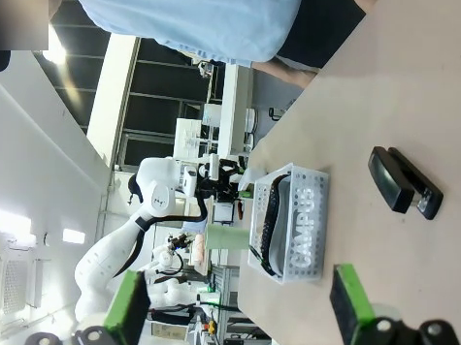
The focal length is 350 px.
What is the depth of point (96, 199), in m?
5.202
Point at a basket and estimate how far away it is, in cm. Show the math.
Location: (308, 210)
Edges: (283, 283), (294, 165)
Apparent span = sqrt((294 - 283)^2 + (283 - 165)^2) = 119 px
Real span: about 20.5 cm
Distance = focal length * real span / apparent span = 350 * 20.5 / 119 = 60.3 cm
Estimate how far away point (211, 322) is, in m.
2.421
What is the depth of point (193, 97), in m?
6.125
